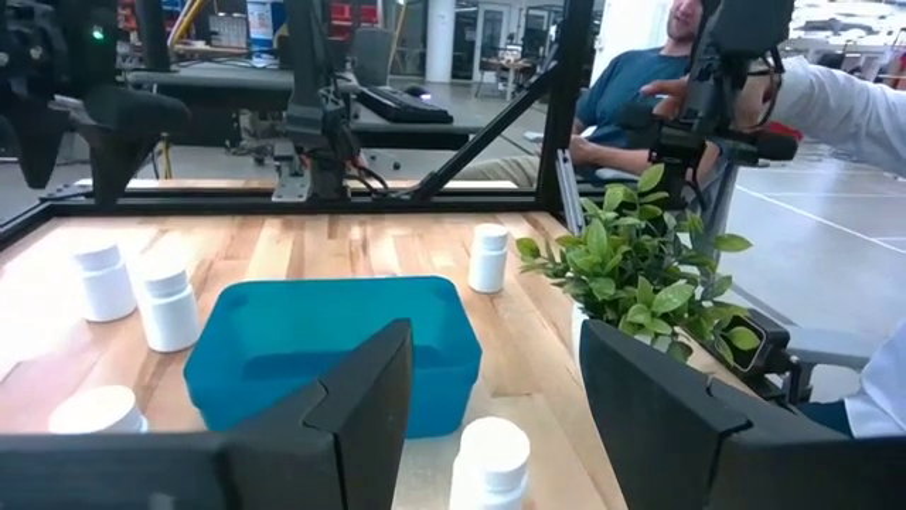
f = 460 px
Put a dot at the midpoint of the white cap located at 99,410 and the bottle located at 489,488: is the bottle located at 489,488 to the dot's left or right?
[a] right
[b] left
Answer: [a] right
If you kept only the pixel columns with index above width / 2, would the white cap located at 99,410 still be visible?
[a] yes
[b] no
Answer: [b] no
If you convert top-origin pixel y to y-up coordinates using y' = height - y, which has the larger y', the white cap located at 99,410 or the bottle located at 489,488?
[a] the bottle
[b] the white cap
Answer: [b] the white cap
